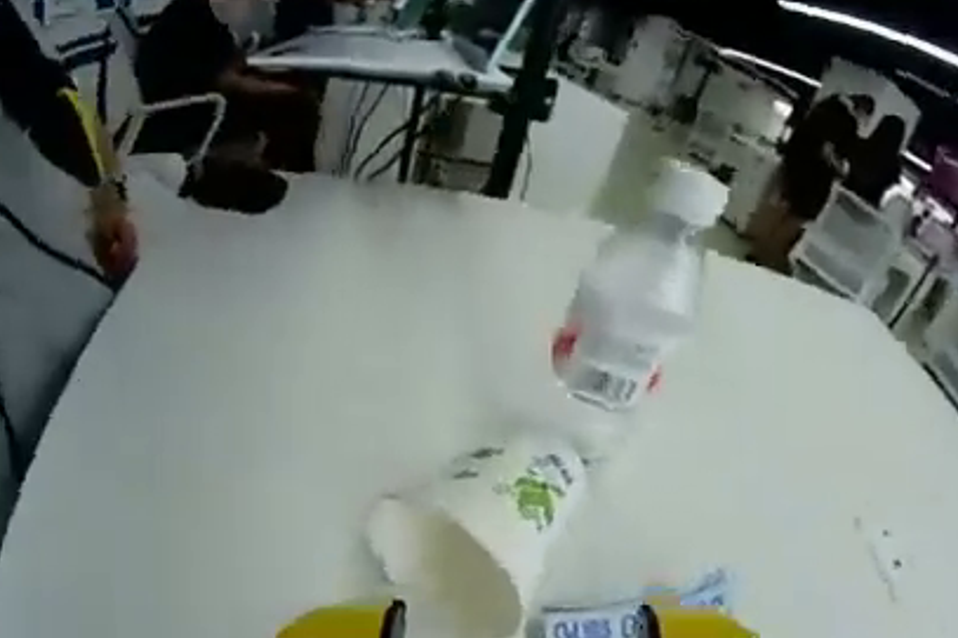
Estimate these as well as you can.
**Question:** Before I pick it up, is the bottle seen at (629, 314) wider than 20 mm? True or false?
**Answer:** true

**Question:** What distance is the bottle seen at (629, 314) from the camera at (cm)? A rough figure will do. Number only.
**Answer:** 21

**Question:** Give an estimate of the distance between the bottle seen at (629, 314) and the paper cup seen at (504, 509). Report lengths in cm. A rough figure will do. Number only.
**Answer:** 10

